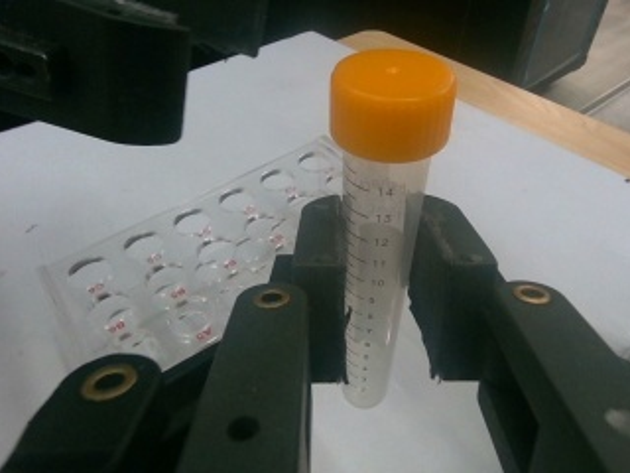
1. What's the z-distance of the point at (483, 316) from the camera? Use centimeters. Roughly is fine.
7 centimeters
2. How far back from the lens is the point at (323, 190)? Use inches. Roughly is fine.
9 inches
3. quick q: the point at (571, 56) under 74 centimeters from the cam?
no
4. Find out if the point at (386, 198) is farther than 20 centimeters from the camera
no
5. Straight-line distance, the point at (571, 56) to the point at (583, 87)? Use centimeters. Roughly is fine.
19 centimeters
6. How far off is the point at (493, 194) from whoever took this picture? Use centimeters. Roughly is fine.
31 centimeters
